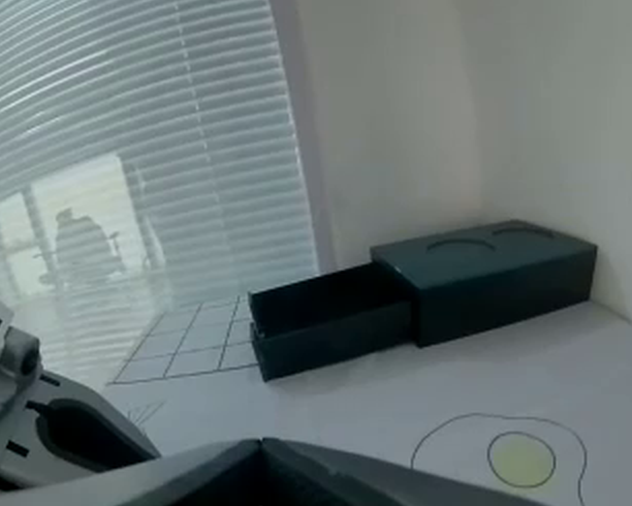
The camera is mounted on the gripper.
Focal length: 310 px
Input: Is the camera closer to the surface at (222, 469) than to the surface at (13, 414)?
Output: Yes
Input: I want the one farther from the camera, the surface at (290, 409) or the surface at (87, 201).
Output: The surface at (87, 201)
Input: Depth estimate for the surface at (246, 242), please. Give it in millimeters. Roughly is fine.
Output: 529 mm
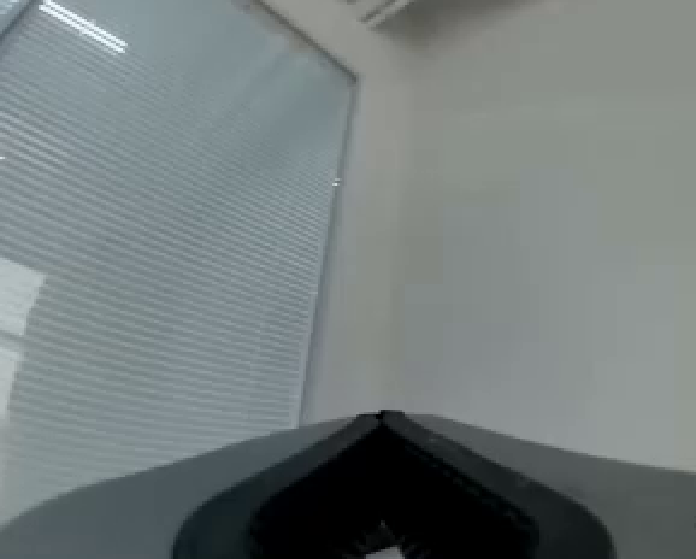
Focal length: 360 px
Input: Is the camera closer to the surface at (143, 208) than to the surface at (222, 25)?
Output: Yes
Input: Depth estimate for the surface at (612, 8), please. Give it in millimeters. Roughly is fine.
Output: 889 mm
